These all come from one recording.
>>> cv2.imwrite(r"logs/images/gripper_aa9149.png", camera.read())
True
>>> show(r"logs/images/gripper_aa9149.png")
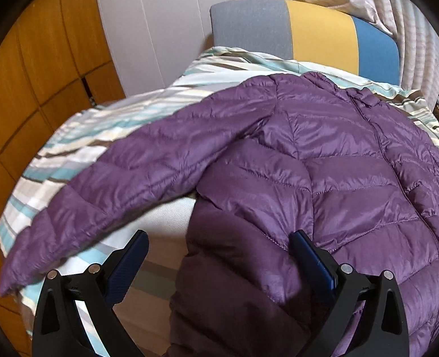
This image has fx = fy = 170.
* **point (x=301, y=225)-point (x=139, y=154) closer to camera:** Point (x=301, y=225).
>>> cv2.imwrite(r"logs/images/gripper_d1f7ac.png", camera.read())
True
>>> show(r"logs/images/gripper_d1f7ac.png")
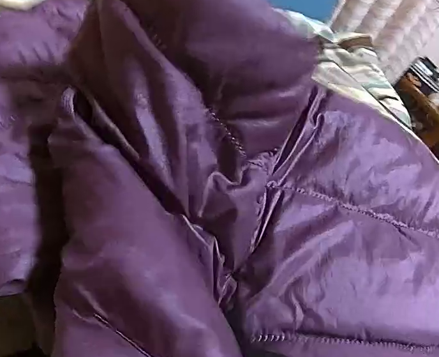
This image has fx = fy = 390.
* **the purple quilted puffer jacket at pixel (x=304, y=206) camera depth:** 16 cm.
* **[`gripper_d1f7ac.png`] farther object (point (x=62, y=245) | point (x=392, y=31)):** Point (x=392, y=31).
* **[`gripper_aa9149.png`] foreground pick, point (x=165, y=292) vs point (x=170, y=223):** Point (x=165, y=292).
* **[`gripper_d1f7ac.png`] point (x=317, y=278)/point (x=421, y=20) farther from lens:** Point (x=421, y=20).
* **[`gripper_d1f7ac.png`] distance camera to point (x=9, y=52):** 15 cm.
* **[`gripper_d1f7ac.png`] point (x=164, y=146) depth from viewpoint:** 11 cm.
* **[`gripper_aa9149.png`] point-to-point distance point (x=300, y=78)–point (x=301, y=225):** 29 cm.
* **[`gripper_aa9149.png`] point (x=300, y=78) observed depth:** 26 cm.
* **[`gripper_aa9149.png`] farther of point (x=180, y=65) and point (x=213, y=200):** Point (x=180, y=65).
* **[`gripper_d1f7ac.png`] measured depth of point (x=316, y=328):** 13 cm.
